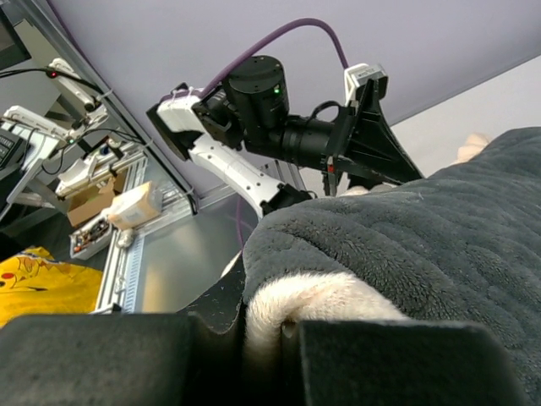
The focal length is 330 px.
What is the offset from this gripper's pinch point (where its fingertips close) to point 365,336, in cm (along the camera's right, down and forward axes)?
(1.3, -0.7, -11.6)

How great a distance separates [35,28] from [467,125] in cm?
88.5

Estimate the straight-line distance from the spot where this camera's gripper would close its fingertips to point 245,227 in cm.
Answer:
64.3

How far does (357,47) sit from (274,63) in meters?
0.480

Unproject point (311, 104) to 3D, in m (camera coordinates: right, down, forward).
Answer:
(0.102, -0.253, 0.826)

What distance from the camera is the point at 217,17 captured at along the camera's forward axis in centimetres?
65.2

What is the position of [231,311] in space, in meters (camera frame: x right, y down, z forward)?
(-0.009, 0.025, 0.078)

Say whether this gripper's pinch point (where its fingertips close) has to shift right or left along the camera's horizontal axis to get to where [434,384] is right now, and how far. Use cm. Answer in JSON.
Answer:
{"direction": "right", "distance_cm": 1.9}

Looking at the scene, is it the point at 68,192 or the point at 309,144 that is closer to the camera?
the point at 309,144

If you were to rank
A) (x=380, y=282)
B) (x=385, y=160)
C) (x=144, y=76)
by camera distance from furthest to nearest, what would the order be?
(x=144, y=76) → (x=385, y=160) → (x=380, y=282)

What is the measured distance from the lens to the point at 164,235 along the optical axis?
35.23 inches

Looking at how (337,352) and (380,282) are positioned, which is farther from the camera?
(380,282)

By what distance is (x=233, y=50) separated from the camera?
0.697 meters

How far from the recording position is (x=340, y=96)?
2.694 feet

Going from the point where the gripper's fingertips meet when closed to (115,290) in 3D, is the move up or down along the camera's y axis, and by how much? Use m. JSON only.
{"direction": "down", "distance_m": 0.191}

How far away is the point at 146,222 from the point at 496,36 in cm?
102.3

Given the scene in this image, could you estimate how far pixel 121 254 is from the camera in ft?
2.986

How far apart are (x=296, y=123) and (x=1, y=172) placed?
0.465m

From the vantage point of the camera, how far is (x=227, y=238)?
2.582ft

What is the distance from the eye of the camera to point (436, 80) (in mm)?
830

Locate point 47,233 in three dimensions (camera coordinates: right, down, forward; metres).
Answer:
(-1.884, 0.229, 2.773)

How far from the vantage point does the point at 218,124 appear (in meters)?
0.424

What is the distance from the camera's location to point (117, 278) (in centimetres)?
85.1

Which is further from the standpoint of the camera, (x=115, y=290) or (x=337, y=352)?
(x=115, y=290)

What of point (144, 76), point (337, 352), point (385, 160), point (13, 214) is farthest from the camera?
point (13, 214)

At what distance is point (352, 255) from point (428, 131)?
74.4cm

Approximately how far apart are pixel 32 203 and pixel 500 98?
113.90 inches
